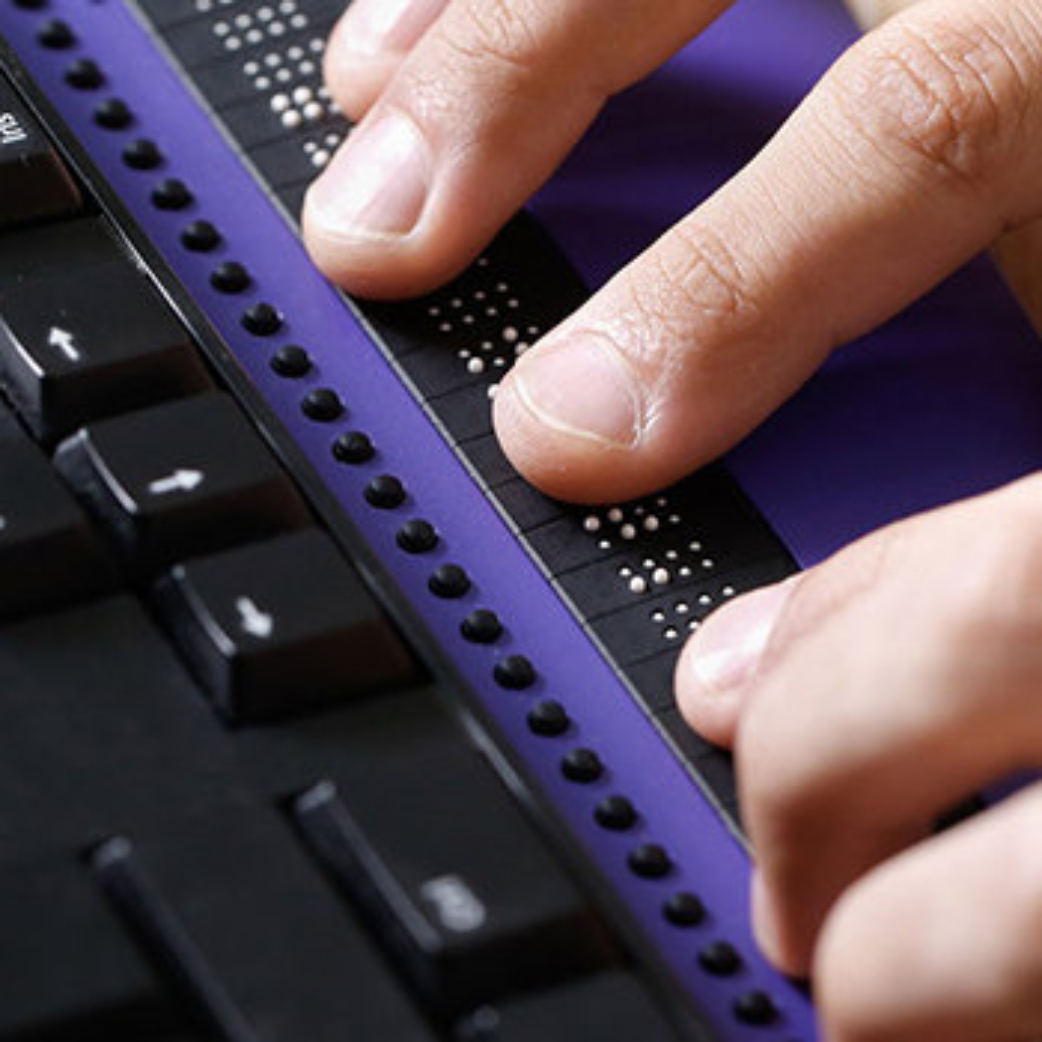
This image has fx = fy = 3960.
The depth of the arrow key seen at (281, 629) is 0.27 m.
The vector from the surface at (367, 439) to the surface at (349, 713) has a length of 0.03 m.
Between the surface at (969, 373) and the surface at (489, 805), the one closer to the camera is the surface at (489, 805).
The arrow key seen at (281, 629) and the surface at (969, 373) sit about 0.07 m from each other.
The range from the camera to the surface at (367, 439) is 0.30 m.
